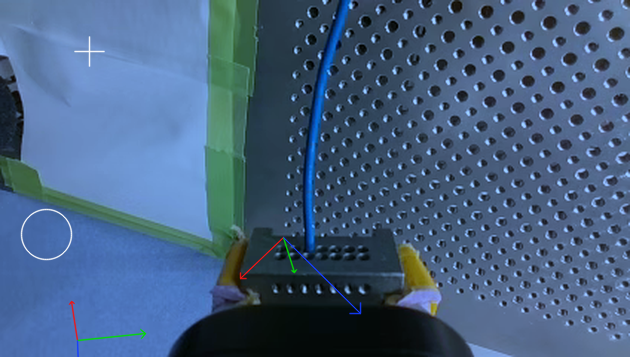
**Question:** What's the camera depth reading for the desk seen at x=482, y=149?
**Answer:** about 0.351 m

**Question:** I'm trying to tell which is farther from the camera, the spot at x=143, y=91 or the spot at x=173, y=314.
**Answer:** the spot at x=173, y=314

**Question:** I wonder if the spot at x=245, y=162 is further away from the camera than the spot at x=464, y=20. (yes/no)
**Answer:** yes

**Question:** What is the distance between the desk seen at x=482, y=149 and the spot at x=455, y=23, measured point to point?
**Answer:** about 0.099 m

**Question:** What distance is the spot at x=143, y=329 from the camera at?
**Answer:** about 0.650 m

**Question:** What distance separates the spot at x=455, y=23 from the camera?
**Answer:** about 0.309 m

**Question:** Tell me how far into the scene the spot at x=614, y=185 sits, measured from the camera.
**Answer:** about 0.334 m

